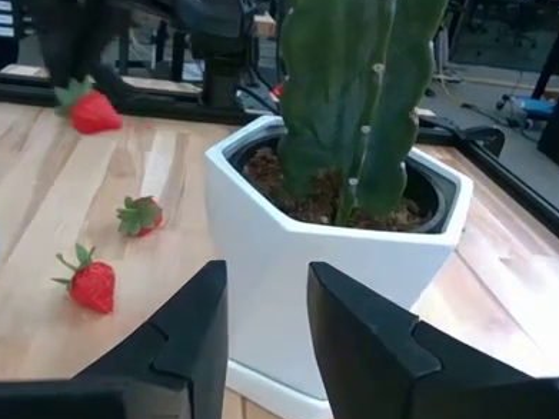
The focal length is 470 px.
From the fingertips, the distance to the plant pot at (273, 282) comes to 10.8 cm.
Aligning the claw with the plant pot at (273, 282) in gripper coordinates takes 0.7 cm to the right and 5.4 cm down.
